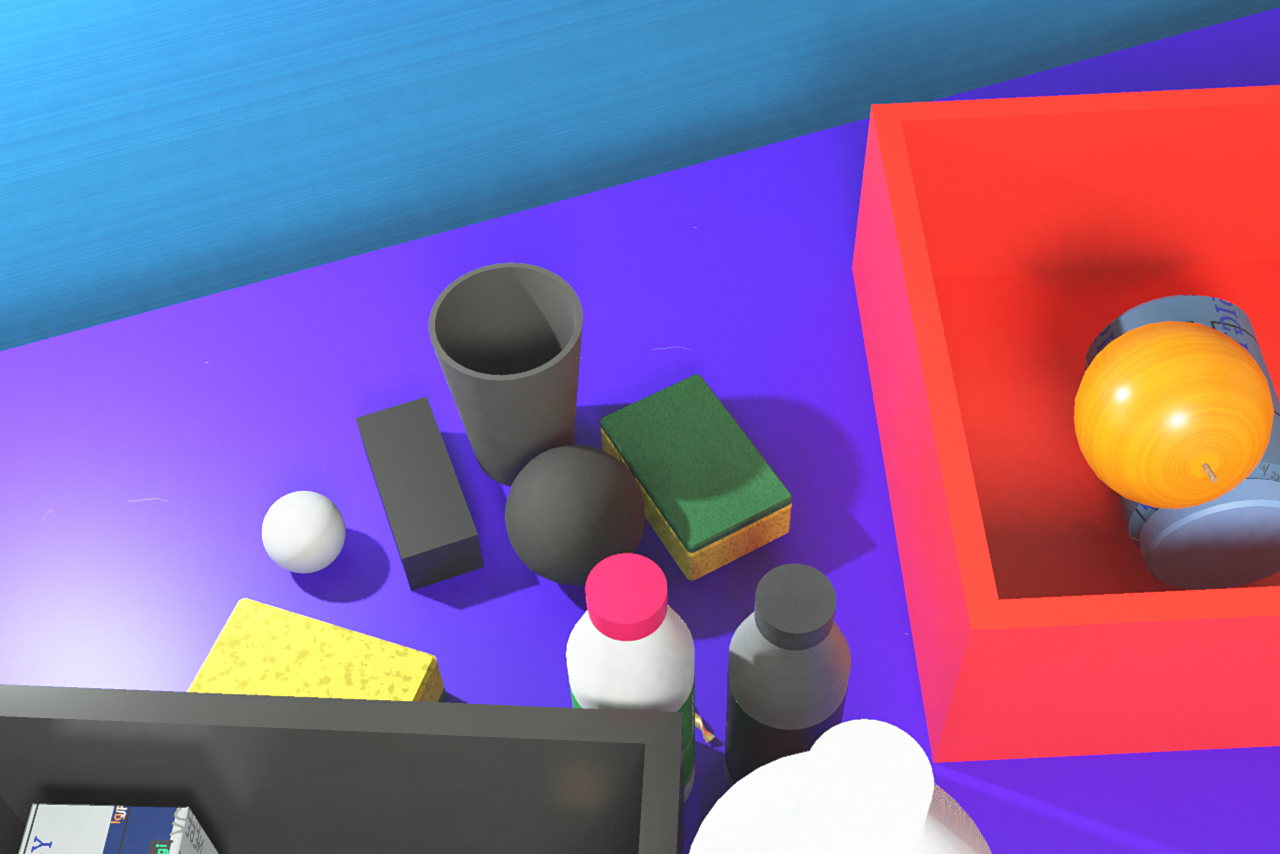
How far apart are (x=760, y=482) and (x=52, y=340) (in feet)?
1.327

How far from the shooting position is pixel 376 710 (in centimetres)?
59.2

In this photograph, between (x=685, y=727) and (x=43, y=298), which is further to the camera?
(x=43, y=298)

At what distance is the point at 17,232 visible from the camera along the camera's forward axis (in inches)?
38.38

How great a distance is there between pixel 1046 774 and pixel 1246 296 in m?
0.315

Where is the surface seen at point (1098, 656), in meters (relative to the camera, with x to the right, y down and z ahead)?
(0.183, 0.092, 0.627)

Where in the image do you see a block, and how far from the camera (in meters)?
(420, 493), 0.761 meters

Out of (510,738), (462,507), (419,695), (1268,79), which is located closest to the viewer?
(510,738)

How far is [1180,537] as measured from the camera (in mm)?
703

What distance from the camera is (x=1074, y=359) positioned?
834 mm

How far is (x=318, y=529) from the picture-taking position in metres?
0.744

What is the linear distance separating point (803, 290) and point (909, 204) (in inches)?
5.41

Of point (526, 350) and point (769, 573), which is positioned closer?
point (769, 573)

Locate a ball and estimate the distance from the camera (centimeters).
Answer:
(573, 512), 71.3 centimeters

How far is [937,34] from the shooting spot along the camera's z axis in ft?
3.659

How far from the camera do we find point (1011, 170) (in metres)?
0.808

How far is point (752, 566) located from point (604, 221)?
24.7 centimetres

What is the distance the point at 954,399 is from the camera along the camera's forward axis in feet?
2.208

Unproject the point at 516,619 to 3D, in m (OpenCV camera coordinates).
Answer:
(-0.059, 0.092, 0.752)
